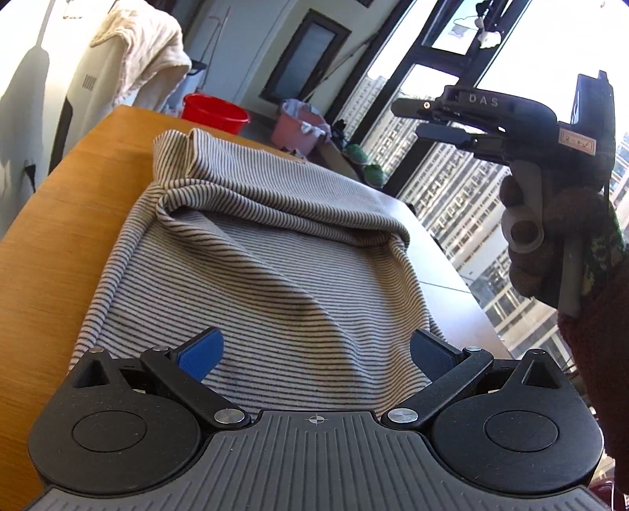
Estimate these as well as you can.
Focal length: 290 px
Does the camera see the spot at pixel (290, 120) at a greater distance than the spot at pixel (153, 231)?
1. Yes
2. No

1

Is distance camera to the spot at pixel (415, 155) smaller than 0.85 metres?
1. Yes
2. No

2

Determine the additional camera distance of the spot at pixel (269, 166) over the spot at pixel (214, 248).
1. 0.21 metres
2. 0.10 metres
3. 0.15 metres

2

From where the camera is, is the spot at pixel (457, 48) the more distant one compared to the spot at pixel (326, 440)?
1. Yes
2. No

1

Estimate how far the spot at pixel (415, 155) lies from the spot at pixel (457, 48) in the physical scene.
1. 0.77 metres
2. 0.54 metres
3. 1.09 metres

1

